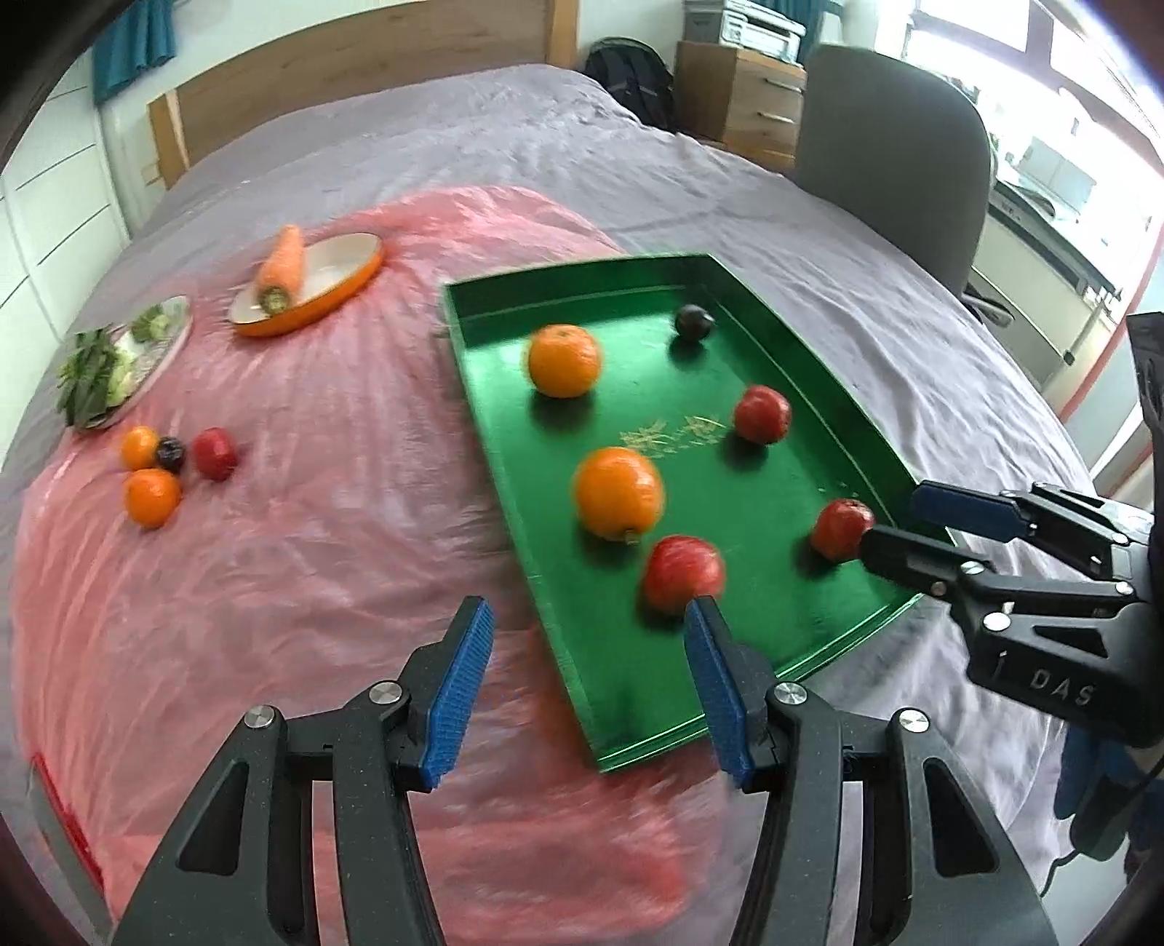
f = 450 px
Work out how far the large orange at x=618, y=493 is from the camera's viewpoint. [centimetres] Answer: Around 18.9 centimetres.
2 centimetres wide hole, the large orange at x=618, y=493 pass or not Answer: nope
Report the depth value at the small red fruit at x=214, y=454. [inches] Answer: It's about 8.4 inches away.
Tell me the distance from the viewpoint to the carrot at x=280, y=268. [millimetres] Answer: About 298 millimetres from the camera.
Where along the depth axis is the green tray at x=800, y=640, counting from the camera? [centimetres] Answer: Somewhere near 18.6 centimetres.
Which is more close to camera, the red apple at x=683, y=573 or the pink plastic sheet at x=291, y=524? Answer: The red apple, by the look of it.
